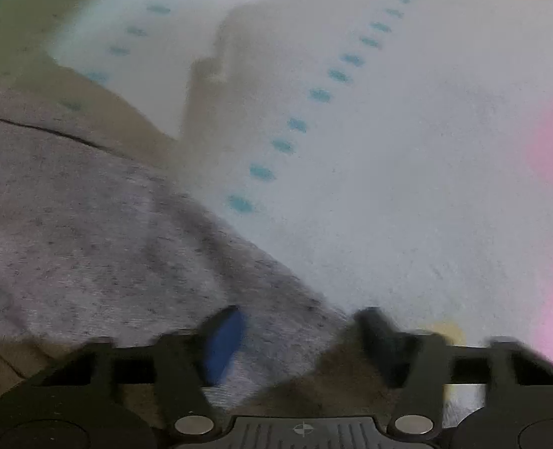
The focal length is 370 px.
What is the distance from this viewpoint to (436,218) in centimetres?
14.2

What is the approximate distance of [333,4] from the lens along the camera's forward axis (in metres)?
0.188

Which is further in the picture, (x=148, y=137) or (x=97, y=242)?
(x=148, y=137)

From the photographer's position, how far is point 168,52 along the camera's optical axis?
0.198 metres

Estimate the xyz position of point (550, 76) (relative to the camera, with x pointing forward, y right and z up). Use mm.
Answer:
(152, 152, 85)

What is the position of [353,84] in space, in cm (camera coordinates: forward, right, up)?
(16.8, 3.7, 6.8)

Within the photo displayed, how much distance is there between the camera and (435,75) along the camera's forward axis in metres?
0.163

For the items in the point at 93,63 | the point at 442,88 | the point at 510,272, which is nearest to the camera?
the point at 510,272

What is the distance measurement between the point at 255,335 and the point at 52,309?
0.094 metres

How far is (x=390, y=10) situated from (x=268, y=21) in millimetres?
72

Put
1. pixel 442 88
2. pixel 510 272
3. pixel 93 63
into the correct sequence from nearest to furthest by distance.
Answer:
pixel 510 272 < pixel 442 88 < pixel 93 63

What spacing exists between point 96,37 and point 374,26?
19.1 cm

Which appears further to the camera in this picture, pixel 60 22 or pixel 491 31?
pixel 60 22

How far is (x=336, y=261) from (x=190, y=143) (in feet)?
0.293

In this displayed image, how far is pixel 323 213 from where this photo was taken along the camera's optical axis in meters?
0.150

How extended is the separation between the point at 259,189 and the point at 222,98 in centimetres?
5.6

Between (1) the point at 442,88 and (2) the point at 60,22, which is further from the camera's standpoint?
(2) the point at 60,22

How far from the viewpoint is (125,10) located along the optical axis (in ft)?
0.735

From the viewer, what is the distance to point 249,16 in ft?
0.642

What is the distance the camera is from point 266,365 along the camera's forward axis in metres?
0.126

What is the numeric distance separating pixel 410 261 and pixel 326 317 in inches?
1.61

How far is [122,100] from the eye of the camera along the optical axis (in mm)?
192

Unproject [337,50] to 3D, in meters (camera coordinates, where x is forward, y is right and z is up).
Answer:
(0.176, 0.031, 0.092)
